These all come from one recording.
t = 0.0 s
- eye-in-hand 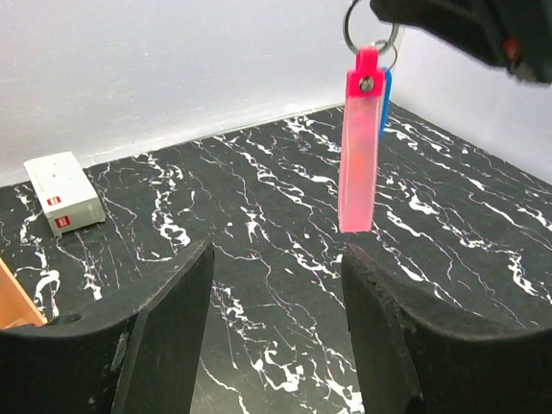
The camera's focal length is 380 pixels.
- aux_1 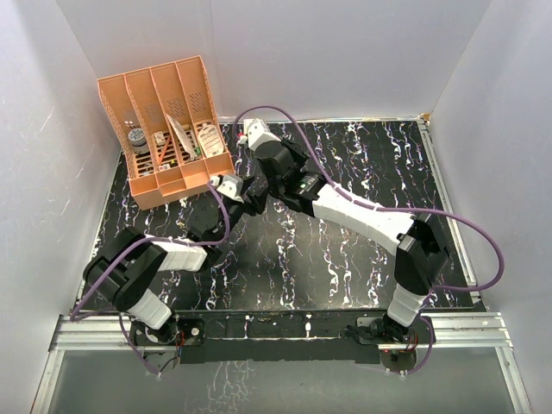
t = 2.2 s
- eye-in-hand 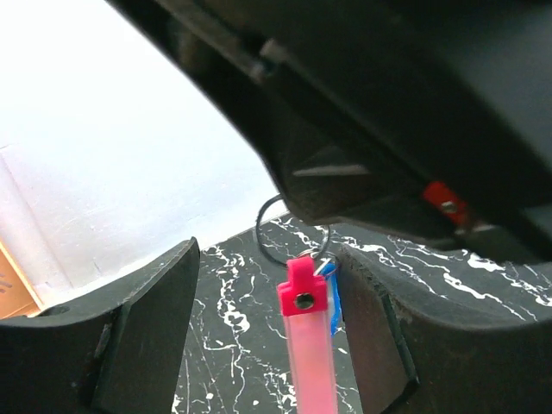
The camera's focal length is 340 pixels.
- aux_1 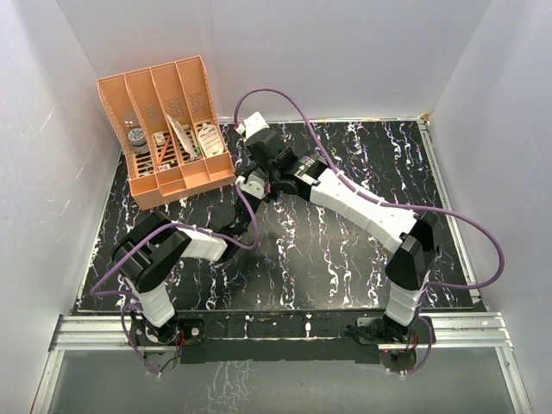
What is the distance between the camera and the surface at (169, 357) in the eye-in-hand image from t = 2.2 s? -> about 11.0 cm
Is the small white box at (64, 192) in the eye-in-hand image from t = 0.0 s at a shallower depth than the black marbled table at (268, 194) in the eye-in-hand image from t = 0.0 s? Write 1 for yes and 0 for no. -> 1
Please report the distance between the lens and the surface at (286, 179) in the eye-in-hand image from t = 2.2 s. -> about 10.7 cm
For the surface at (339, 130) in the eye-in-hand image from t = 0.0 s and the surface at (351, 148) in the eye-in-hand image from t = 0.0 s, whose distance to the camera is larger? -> the surface at (339, 130) in the eye-in-hand image from t = 0.0 s
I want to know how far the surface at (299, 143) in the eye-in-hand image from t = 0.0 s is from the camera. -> about 60.5 cm
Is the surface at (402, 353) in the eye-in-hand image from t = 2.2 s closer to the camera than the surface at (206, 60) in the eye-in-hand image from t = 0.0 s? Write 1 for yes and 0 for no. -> 1
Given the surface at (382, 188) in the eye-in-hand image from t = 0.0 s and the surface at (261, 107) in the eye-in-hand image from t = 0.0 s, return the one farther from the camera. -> the surface at (261, 107) in the eye-in-hand image from t = 0.0 s
